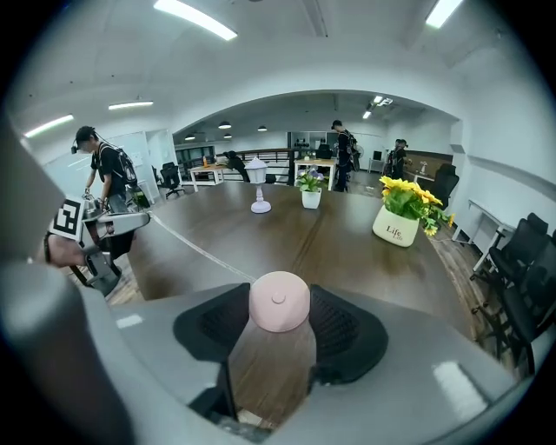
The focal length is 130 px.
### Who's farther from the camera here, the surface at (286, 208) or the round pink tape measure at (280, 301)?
The surface at (286, 208)

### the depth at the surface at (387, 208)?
29.9 centimetres

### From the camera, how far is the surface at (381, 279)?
20.8 centimetres

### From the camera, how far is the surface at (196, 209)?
54.1 centimetres

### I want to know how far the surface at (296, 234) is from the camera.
35.6 centimetres

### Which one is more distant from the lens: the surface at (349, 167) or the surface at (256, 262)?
The surface at (349, 167)

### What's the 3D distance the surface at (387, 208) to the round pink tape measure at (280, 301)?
37.5 centimetres

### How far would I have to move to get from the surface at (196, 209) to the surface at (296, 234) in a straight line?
47.6 centimetres

